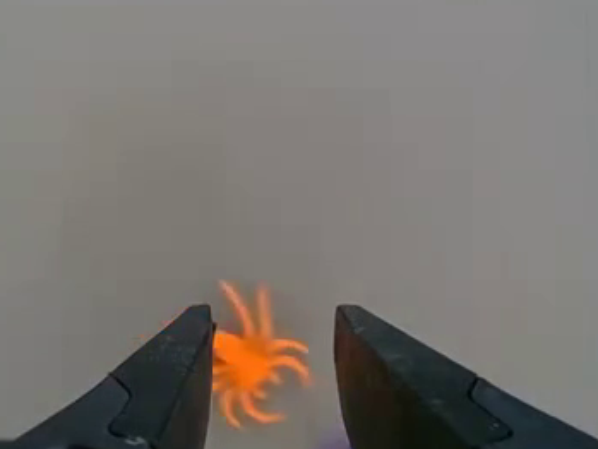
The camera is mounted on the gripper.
What is the distance between the camera and the orange spider at <249, 359>? In centimetres, please. Answer: 12.8 cm
Say the depth of the surface at <312, 295>. In centimetres, please. Answer: 13.4 cm
What's the z-distance of the surface at <345, 167> from the camera? In centimetres, please. Answer: 13.6 cm
Find the depth of the surface at <299, 91>. In centimetres, please. Answer: 13.2 cm
